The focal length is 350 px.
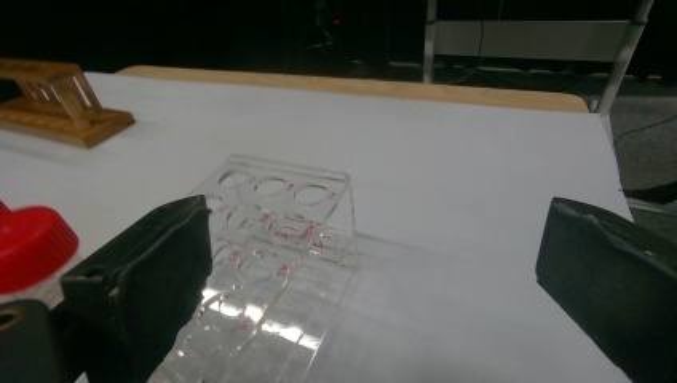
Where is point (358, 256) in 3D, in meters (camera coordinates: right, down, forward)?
(0.014, 0.043, 0.231)

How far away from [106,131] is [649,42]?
7.213 ft

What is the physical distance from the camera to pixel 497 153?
30.6 centimetres

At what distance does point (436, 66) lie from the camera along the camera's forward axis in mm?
2094

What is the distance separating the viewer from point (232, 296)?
132 mm

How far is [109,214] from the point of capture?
0.293 m

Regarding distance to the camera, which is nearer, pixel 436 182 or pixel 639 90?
pixel 436 182

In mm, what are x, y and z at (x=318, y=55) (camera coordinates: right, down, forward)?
(-102, -714, 1820)

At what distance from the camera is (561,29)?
1372mm

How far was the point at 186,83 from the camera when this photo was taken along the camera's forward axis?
1.757 feet

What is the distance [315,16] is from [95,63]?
1116 mm

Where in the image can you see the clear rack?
(272, 240)

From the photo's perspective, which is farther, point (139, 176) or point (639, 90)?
point (639, 90)

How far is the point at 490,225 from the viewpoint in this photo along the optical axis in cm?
24.0

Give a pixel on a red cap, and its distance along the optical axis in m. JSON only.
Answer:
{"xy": [32, 243], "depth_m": 0.082}

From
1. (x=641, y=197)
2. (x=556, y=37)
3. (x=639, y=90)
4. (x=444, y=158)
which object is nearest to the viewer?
(x=444, y=158)

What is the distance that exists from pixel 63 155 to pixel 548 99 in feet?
1.868

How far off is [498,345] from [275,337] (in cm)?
11.7

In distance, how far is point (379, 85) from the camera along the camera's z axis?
19.73 inches
